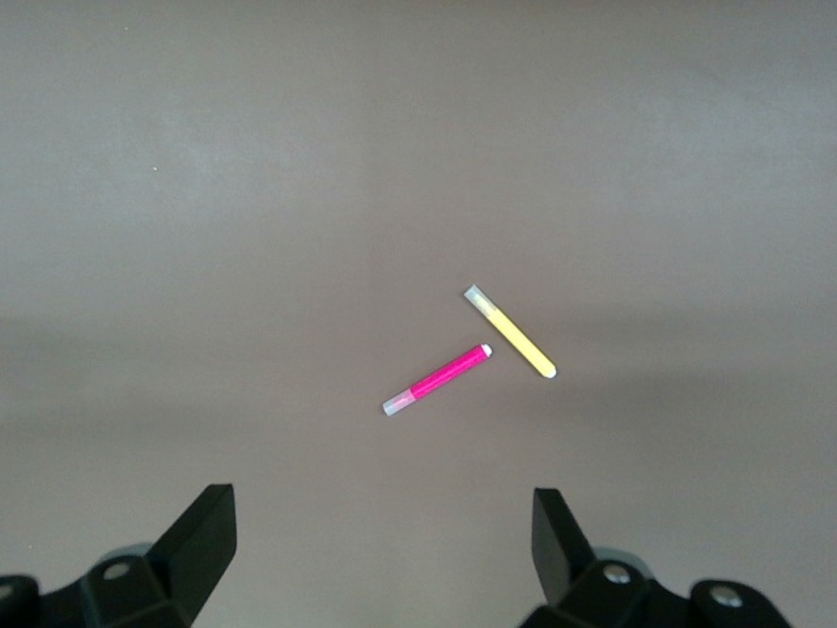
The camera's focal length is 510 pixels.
Relative to the gripper, is the magenta-pink pen at (x=480, y=352) on the right or the left in this photo?
Answer: right
gripper goes 0.2 meters forward, fingertips past the yellow pen at (x=489, y=310)?
Answer: No
Tell me if the gripper is on the right or left side of the yellow pen at (x=489, y=310) as shown in the photo.
Answer: left
Would moving the gripper ahead by 0.2 meters leave its fingertips short of the magenta-pink pen at (x=480, y=352)?
Answer: Yes
